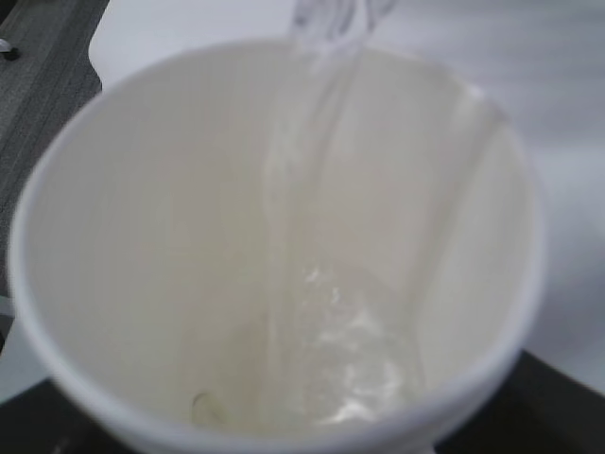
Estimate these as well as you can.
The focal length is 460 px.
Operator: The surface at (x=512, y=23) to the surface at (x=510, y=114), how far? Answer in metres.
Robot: 0.086 metres.
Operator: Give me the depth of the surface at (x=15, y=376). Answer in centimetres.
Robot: 18.2 centimetres.
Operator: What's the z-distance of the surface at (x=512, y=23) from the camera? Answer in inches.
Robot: 11.5 inches.
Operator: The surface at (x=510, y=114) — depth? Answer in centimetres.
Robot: 24.3 centimetres.
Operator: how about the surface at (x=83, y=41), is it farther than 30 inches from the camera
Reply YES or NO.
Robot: YES.
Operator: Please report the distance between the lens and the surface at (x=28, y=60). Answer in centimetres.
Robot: 152.7 centimetres.
